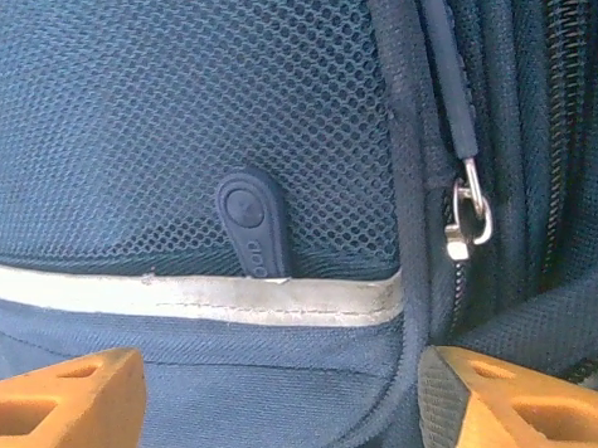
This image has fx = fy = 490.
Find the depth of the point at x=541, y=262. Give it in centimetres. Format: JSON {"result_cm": 9.1}
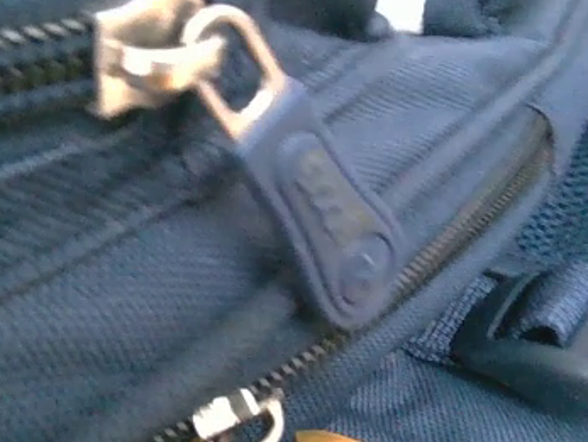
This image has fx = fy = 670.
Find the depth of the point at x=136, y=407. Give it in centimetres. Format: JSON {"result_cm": 7.0}
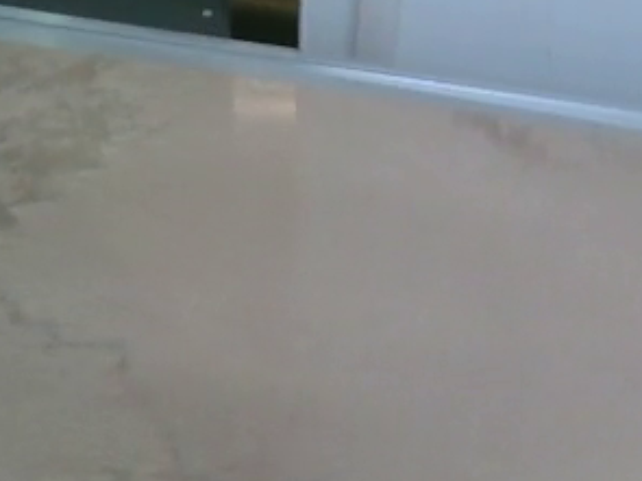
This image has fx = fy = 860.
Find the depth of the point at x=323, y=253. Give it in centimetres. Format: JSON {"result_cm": 37.9}
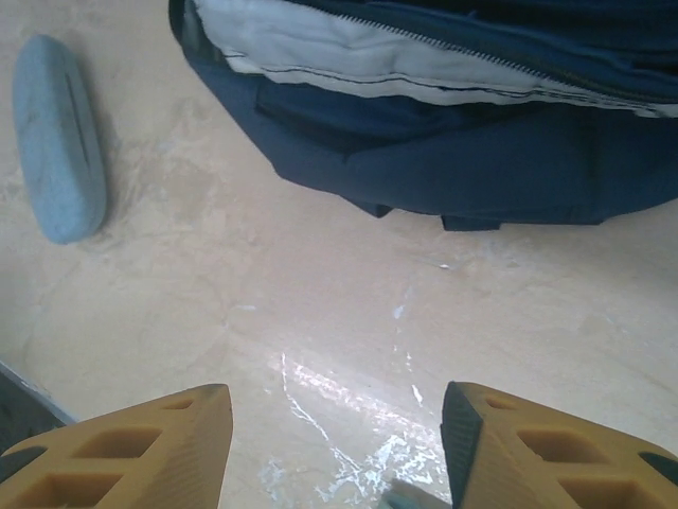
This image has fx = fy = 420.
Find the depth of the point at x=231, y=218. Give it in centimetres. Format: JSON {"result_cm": 27.1}
